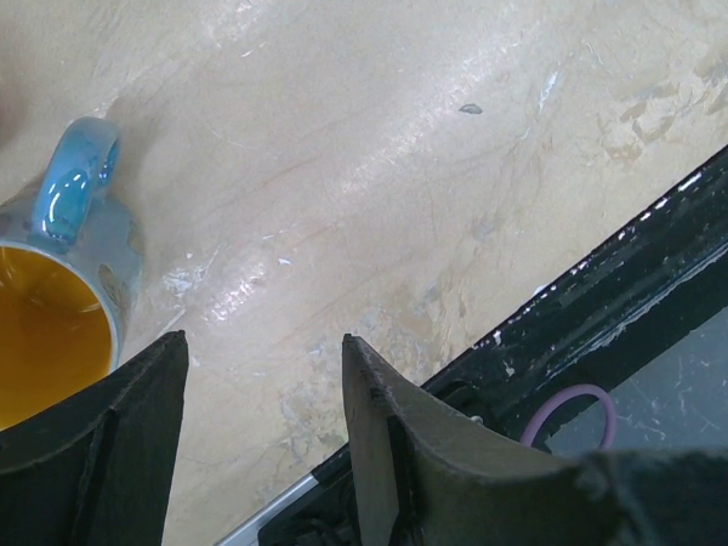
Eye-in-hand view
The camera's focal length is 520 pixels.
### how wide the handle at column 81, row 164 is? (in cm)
about 1.9 cm

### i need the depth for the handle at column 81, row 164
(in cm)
about 19.8 cm

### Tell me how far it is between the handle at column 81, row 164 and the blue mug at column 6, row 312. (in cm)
about 11.3 cm

